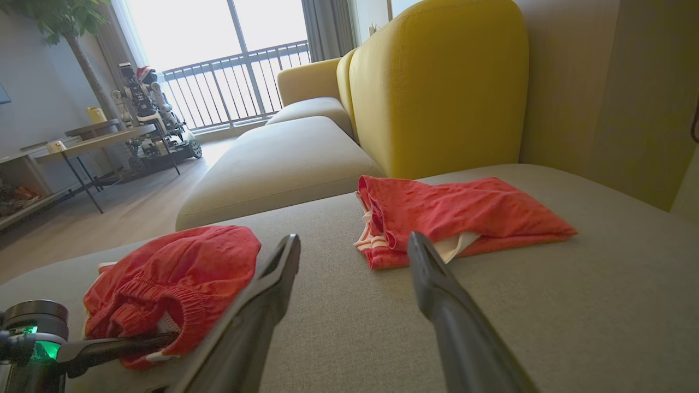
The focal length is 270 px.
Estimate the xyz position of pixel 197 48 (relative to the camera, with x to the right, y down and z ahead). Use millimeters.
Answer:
(-1966, -1916, 3467)

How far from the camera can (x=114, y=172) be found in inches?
106.27

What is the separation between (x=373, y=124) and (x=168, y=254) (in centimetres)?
67.9

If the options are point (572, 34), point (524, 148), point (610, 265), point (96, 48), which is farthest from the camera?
point (96, 48)

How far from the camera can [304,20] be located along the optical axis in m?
3.250

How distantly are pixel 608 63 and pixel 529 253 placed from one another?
377 mm

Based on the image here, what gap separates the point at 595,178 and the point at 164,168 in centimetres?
315.0

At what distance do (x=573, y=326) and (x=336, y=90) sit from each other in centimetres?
269.6

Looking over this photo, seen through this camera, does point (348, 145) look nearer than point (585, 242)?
No

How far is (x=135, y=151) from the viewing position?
2695 millimetres

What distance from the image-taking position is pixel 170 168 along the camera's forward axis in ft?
8.764

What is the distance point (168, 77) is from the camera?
355.0 cm

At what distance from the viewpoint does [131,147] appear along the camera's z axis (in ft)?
8.824

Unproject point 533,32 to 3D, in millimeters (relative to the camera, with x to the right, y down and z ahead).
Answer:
(378, -337, 543)

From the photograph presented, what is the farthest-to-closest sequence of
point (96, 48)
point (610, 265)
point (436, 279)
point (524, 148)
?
point (96, 48)
point (524, 148)
point (610, 265)
point (436, 279)

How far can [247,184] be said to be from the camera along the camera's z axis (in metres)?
0.732

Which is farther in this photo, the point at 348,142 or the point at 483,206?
the point at 348,142

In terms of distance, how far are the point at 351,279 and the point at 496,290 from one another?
0.134 metres

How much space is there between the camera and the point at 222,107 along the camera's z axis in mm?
3759

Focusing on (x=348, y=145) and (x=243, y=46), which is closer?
(x=348, y=145)

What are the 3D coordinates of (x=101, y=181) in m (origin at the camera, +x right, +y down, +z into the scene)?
(-2.288, -0.140, 2.446)

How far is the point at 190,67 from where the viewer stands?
138.79 inches

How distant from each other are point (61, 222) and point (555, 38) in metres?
2.846
